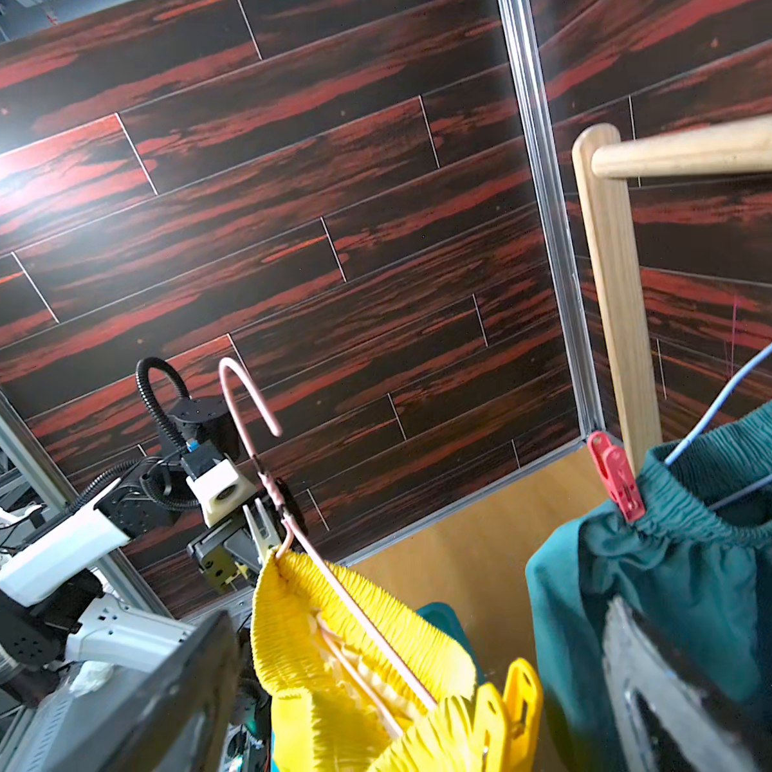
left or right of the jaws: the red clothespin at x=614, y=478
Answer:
right
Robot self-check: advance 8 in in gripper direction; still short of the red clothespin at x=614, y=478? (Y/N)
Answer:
N
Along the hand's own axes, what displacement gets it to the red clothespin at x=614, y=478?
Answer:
right: 4.7 in, down: 2.9 in, forward: 5.7 in
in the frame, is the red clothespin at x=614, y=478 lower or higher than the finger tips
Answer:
higher
